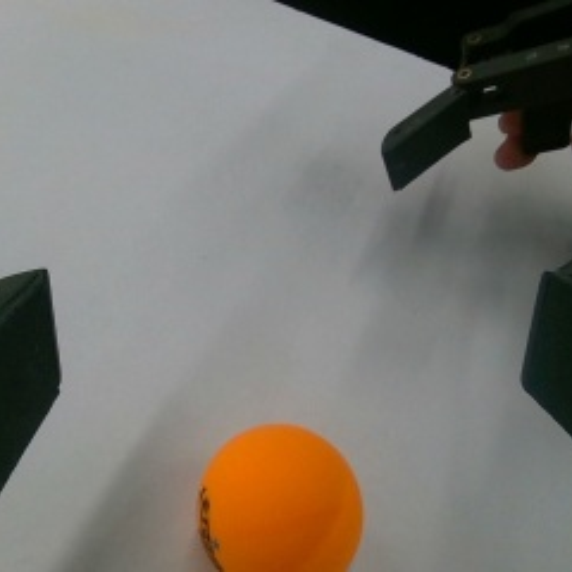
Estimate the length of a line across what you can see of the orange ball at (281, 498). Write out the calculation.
Actual size ≈ 3.7 cm
Edges: (199, 498), (361, 498)
Apparent size = 361 - 199 = 162 px
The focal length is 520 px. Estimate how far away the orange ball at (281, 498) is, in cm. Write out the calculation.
Distance from the camera = focal length · actual size / apparent size = 520 · 3.7 / 162 = 11.9 cm
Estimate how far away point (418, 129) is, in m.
0.196
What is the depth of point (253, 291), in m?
0.196
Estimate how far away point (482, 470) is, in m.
0.167
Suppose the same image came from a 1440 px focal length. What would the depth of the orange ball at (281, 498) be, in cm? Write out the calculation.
Distance from the camera = focal length · actual size / apparent size = 1440 · 3.7 / 162 = 32.9 cm
